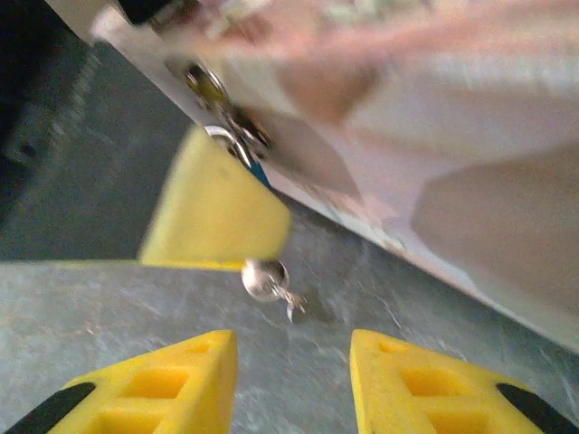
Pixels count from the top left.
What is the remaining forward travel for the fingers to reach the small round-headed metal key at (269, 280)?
Close to 2.1 cm.
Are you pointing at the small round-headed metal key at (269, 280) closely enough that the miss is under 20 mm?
yes
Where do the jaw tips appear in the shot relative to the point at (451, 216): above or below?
The jaw tips appear below the point at (451, 216) in the shot.
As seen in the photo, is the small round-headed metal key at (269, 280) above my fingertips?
Yes.
